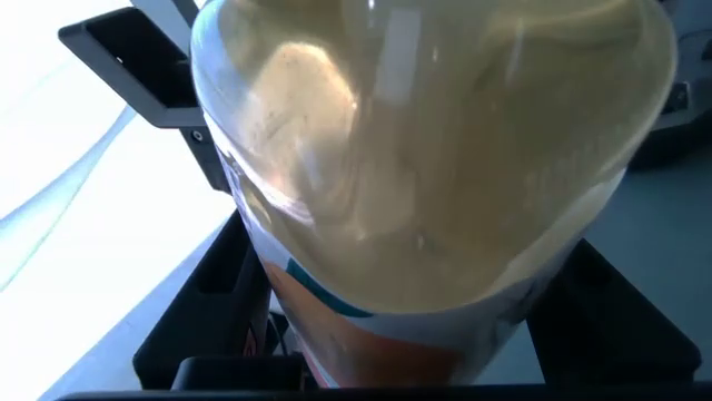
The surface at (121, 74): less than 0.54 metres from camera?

yes

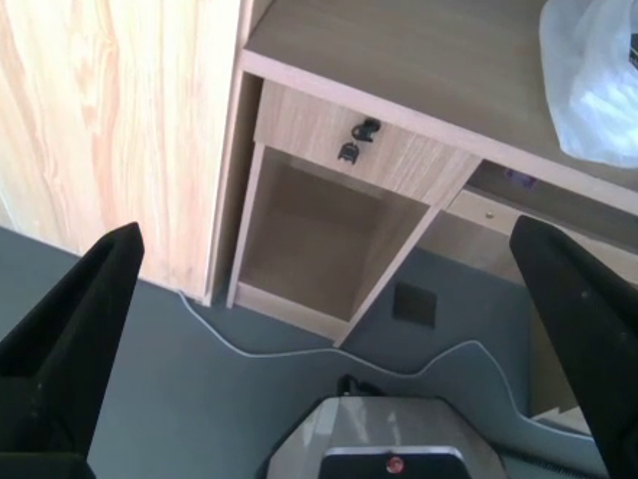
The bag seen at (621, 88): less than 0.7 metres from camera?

yes

